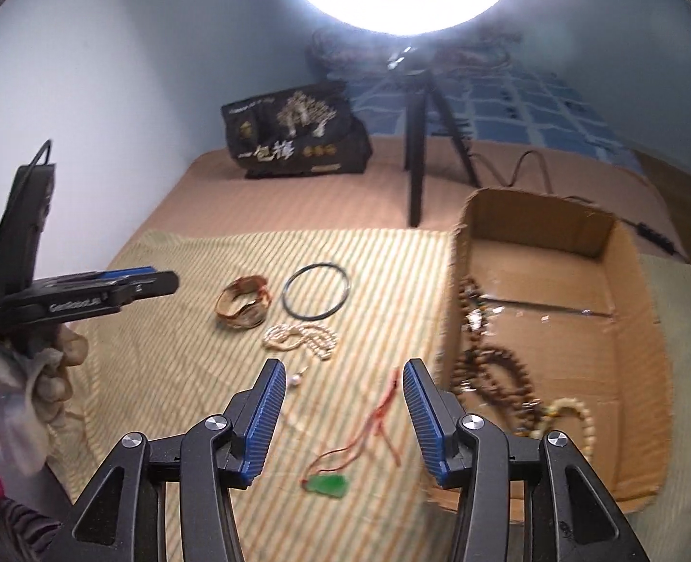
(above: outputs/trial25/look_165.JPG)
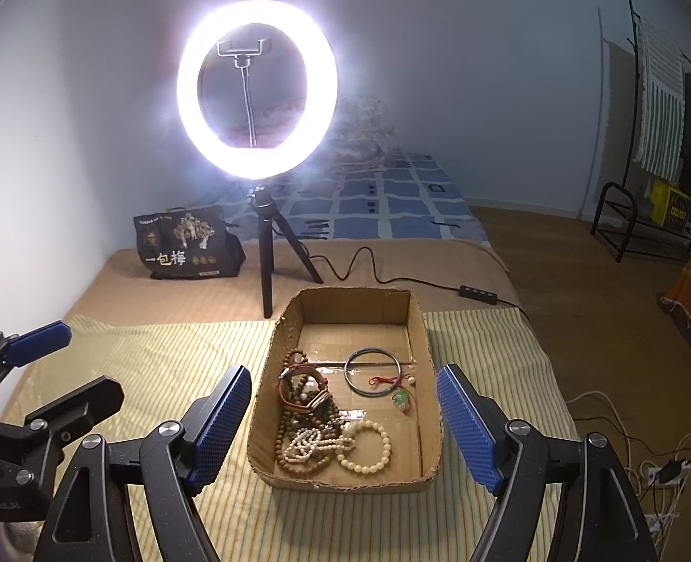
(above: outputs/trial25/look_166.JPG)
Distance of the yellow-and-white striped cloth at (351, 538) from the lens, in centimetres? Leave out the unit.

19.9

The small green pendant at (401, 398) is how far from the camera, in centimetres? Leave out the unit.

32.1

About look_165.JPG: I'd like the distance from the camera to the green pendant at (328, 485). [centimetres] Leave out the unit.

17.7

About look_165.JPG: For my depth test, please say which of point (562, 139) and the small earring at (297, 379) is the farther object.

point (562, 139)

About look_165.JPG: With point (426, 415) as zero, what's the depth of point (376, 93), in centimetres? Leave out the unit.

66.1

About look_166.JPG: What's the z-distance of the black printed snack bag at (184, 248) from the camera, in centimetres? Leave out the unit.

53.1

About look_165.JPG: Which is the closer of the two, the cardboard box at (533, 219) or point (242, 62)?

cardboard box at (533, 219)

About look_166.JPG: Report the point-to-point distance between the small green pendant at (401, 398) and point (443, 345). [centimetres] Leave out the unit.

10.9

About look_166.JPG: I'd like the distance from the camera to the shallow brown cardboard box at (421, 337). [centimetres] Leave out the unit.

34.5

